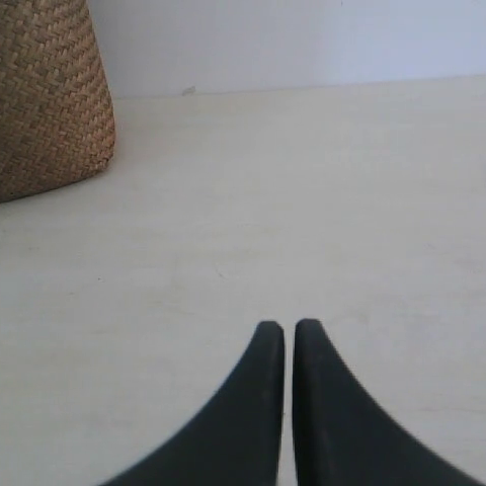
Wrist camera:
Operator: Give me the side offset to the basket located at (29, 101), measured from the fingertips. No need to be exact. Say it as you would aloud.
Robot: left: twenty-two centimetres
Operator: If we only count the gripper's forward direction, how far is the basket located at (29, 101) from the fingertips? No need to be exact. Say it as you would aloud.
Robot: thirty-five centimetres
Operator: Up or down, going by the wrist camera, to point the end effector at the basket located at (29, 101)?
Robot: up
